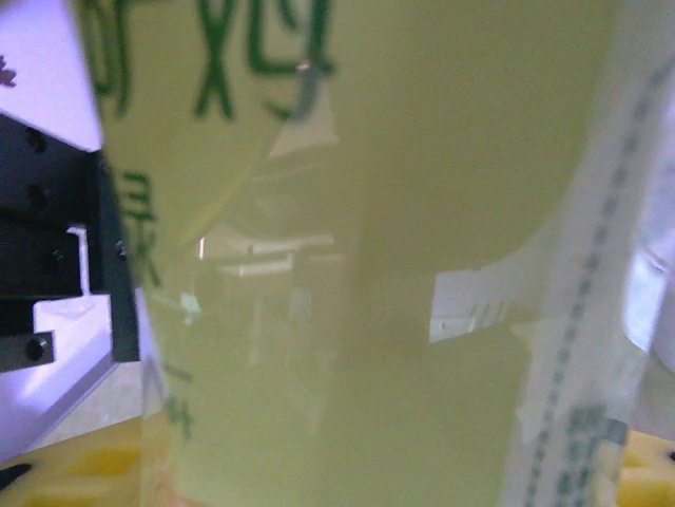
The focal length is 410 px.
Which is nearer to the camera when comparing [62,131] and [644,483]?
[644,483]

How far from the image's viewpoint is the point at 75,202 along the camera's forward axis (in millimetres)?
113

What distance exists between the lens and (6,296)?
9.5 cm

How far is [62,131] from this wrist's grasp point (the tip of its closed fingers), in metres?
0.688

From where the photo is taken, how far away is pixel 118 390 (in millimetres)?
566

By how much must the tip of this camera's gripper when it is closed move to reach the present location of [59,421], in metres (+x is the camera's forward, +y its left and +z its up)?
(0.472, 0.392, -0.196)

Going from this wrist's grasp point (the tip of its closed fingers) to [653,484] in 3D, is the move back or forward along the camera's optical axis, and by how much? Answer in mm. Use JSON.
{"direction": "back", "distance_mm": 36}

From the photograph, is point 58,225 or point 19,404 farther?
point 19,404

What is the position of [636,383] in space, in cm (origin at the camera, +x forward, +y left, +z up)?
(31.3, -22.8, -10.0)

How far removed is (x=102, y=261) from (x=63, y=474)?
69 millimetres

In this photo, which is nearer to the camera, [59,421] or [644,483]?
[644,483]

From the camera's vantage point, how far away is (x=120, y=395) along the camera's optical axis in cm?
55.5

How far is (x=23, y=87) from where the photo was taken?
562 mm

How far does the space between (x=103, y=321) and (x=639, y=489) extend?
75.9cm

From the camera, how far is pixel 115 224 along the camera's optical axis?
0.118 m

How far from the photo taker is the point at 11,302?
0.103m

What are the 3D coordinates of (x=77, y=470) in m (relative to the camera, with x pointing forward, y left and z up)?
(0.066, 0.043, -0.035)

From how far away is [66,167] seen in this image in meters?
0.111

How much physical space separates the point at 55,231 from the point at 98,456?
0.066 meters

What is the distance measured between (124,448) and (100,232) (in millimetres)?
70

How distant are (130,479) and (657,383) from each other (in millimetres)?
385

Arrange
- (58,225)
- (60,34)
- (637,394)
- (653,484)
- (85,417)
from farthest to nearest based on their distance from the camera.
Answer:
(60,34) > (85,417) > (637,394) > (58,225) > (653,484)

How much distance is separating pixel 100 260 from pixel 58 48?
0.656 metres

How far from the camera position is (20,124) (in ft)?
0.321

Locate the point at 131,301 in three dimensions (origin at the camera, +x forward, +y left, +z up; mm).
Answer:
(115, 59, -13)

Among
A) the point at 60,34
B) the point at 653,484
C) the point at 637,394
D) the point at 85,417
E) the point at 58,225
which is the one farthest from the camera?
the point at 60,34

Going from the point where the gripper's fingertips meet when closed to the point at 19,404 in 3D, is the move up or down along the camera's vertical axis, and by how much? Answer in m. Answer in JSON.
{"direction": "down", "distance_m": 0.182}
